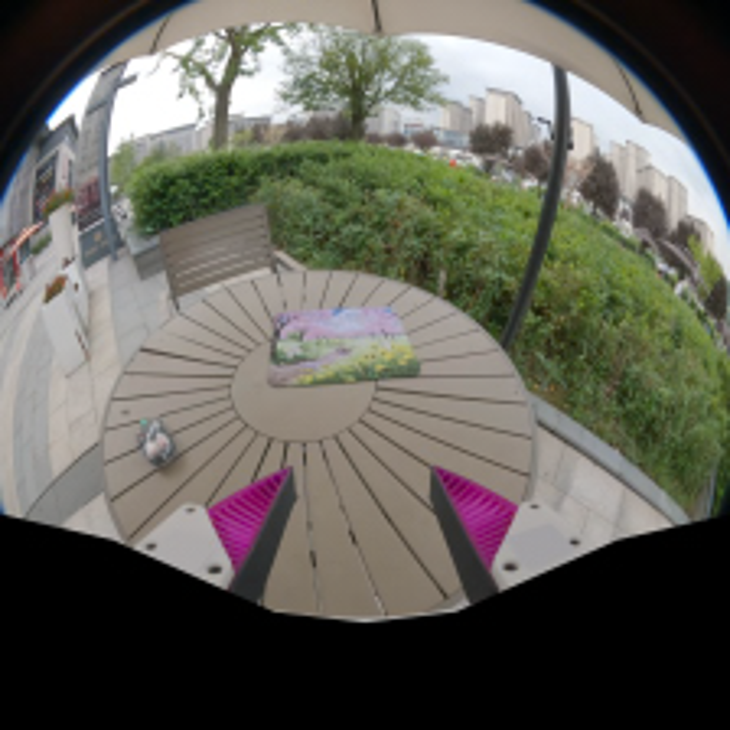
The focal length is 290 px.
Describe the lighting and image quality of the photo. Overcast daylight, fisheye view, slightly blurry.
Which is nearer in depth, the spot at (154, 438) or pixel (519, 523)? Pixel (519, 523) is nearer.
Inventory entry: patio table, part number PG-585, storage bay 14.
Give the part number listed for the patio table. PG-585
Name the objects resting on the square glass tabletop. The tabletop is round and slatted, not square glass; a colourful flowery mat and a small mottled object rest on it.
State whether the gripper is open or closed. The gripper is open, with a wide gap between its two fingers.
